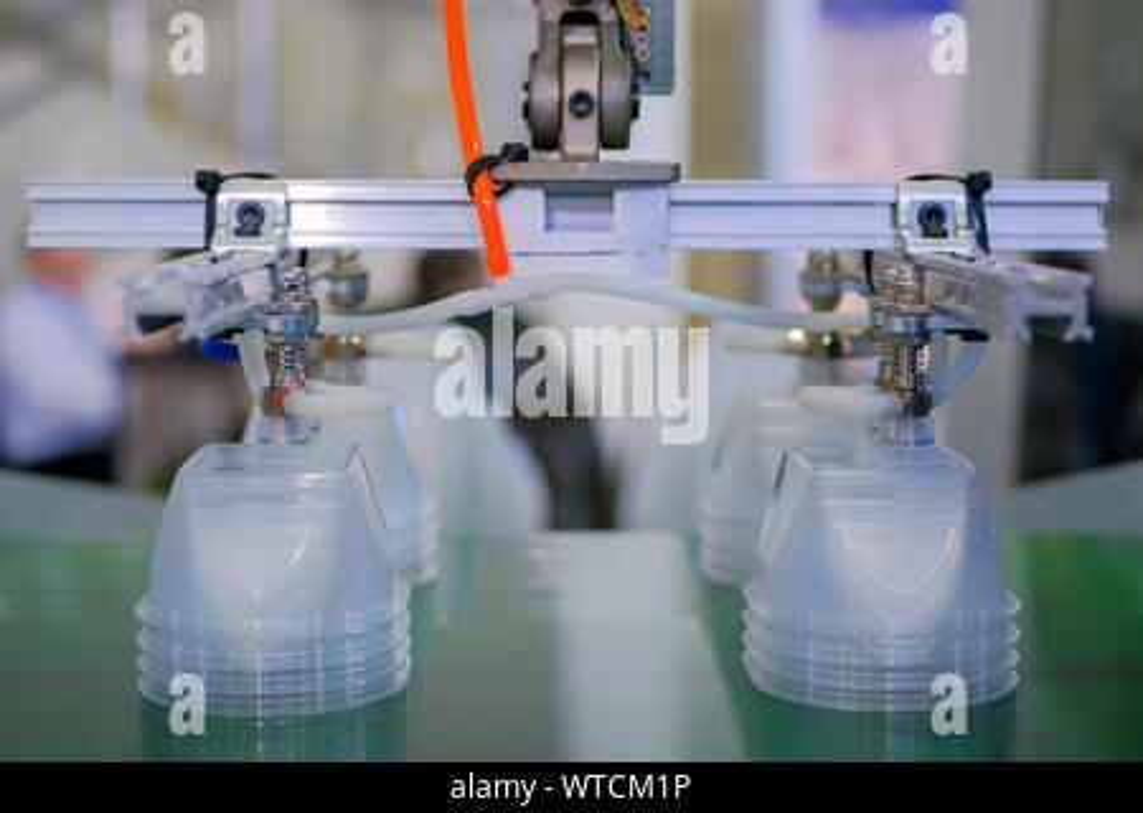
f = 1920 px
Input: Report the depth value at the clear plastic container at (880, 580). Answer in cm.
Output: 71.1
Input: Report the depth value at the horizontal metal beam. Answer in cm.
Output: 73.5
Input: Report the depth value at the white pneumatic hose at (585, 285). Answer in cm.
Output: 82.7
